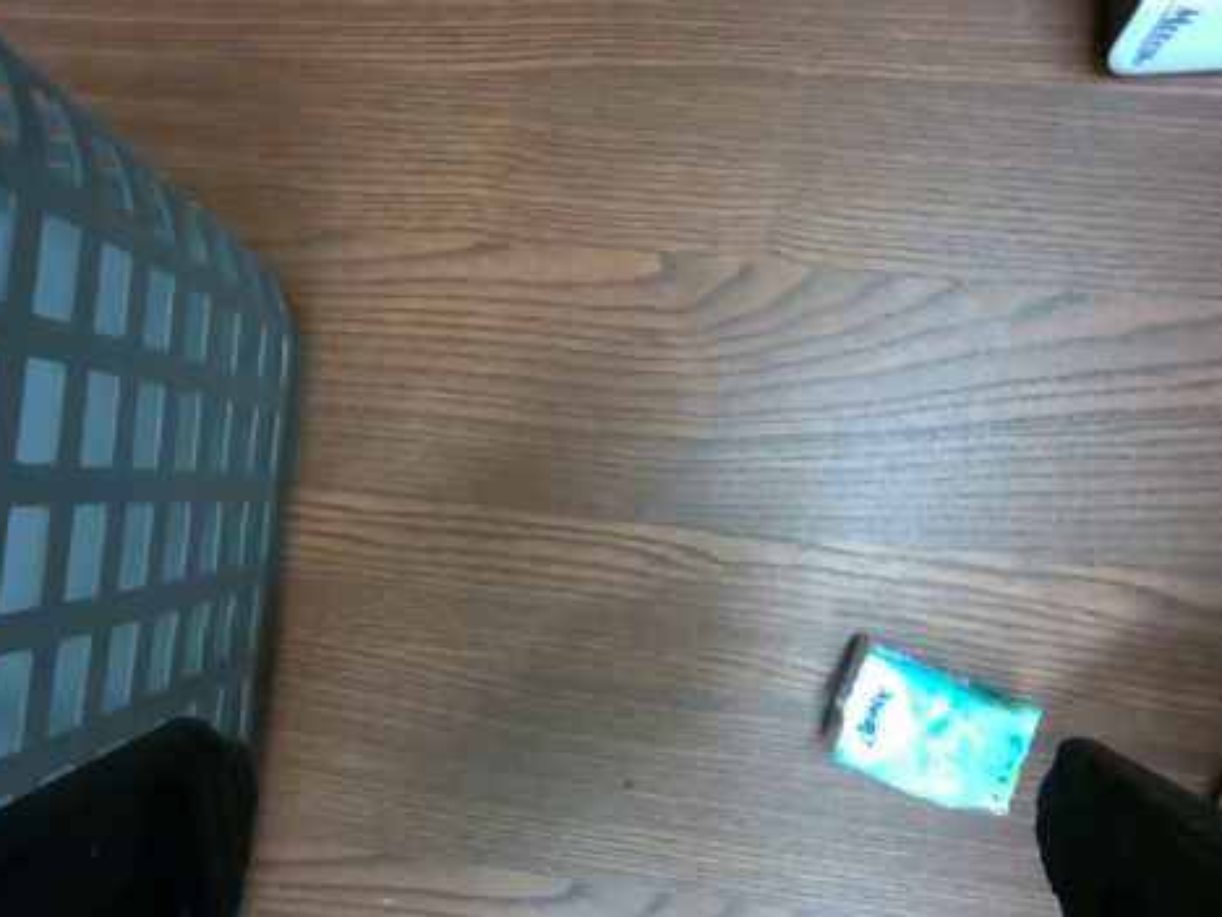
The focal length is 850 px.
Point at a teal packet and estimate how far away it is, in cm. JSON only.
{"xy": [933, 732], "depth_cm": 34.3}
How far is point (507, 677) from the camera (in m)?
0.386
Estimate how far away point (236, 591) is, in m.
0.328
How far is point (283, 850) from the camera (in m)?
0.392
